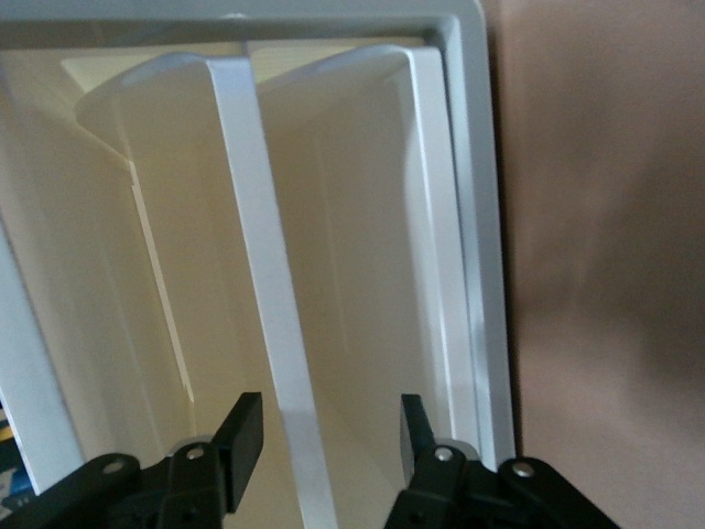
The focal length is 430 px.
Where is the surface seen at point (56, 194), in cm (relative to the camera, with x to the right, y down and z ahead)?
(-10.6, -2.6, 15.0)

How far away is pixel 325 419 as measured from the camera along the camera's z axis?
0.370m

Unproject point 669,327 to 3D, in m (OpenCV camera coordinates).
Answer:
(0.084, 0.016, 0.114)

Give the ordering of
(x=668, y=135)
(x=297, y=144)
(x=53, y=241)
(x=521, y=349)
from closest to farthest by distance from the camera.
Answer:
(x=668, y=135) → (x=53, y=241) → (x=521, y=349) → (x=297, y=144)

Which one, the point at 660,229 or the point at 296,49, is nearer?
the point at 660,229

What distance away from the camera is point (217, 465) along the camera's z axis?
0.361ft

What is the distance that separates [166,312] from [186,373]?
0.071m

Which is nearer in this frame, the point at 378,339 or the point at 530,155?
the point at 530,155

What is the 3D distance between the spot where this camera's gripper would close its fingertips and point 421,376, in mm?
61

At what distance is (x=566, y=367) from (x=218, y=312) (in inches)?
14.52

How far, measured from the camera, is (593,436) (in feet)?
0.479

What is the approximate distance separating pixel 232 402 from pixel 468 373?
0.352 metres

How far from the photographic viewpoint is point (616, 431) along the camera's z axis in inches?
5.36

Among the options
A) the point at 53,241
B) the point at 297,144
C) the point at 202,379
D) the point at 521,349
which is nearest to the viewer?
the point at 53,241

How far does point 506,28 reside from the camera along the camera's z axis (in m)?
0.145

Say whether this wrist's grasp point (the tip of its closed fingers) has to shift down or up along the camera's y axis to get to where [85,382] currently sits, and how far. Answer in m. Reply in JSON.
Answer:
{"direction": "up", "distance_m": 0.028}

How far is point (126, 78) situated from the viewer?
0.147 meters

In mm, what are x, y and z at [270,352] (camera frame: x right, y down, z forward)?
(-28, 27, 141)

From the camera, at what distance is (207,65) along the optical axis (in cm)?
12.7

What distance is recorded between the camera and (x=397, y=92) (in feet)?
0.539

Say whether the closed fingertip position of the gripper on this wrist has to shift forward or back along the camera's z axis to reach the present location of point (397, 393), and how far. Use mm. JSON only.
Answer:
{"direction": "forward", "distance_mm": 86}

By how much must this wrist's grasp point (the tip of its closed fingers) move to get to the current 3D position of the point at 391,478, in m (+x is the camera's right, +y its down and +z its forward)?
(0.035, 0.085, 0.133)

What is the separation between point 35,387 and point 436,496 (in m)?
0.104

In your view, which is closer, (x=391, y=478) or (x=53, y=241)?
(x=53, y=241)

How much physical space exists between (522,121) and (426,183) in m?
0.039

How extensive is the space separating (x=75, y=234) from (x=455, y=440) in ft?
0.554

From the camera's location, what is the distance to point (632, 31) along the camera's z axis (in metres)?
0.107
